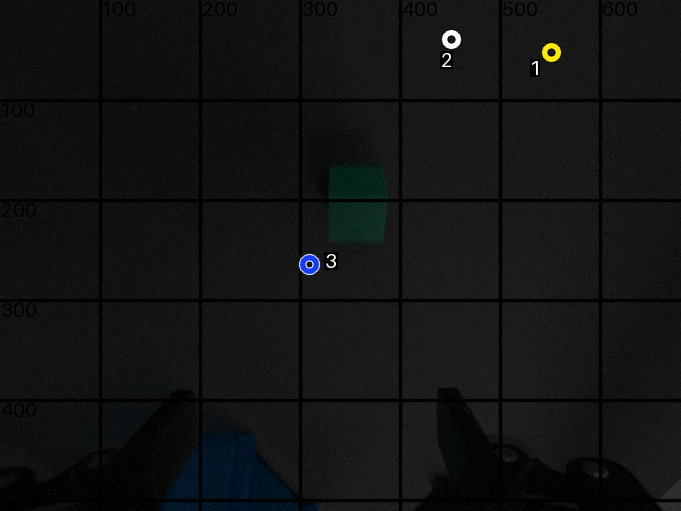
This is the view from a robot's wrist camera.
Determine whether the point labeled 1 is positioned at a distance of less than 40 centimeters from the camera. Yes.
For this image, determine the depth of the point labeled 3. Around 31.8 centimeters.
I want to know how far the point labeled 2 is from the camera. Around 21.3 centimeters.
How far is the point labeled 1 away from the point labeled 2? Around 5.5 centimeters.
